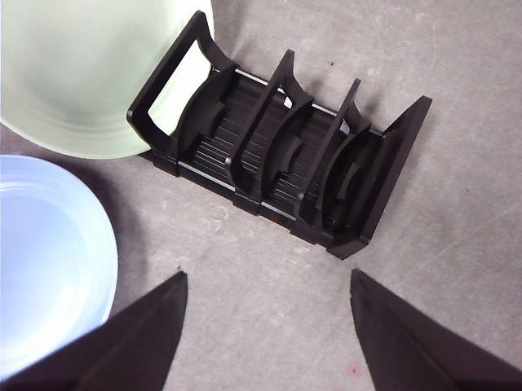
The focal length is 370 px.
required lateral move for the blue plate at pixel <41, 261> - Left.
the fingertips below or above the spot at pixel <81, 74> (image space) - Below.
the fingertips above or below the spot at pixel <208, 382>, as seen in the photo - Above.
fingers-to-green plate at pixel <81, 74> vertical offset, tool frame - 5.6 cm up.
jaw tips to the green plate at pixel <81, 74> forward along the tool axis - 19.0 cm.
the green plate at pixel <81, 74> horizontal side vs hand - Left.
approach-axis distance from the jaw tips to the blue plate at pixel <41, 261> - 15.3 cm.
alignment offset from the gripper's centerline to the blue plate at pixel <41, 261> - 18.2 cm left and 8.5 cm down.
